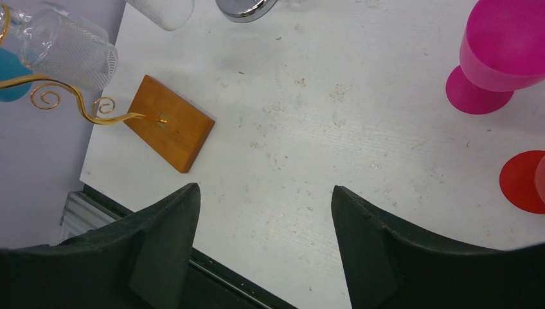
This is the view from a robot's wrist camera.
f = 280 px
- What distance is the pink goblet at (500,67) from the robot's fingertips? Give it in millimetres.
- approximately 219mm
